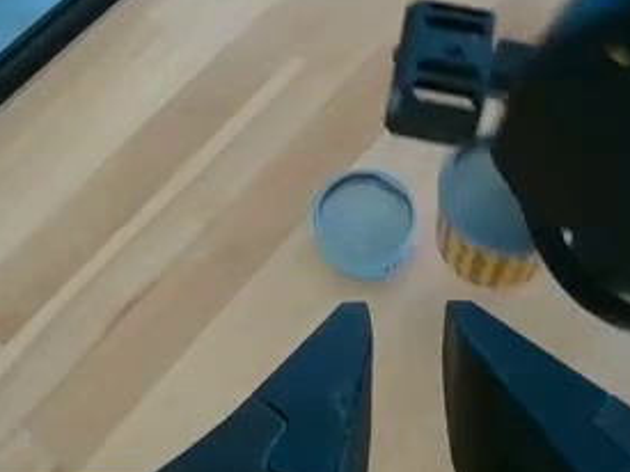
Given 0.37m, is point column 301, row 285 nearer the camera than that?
nope

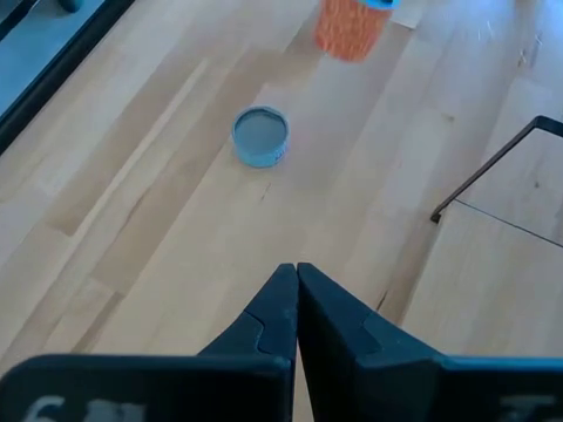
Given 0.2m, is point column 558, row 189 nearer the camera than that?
nope

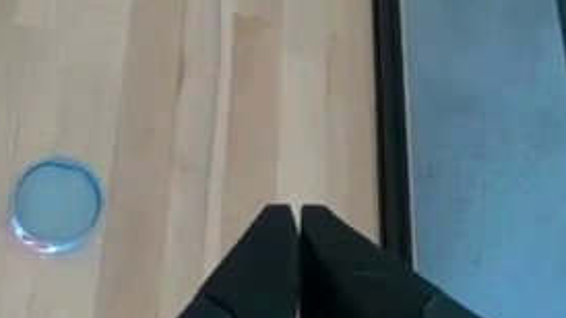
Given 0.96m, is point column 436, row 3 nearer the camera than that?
nope

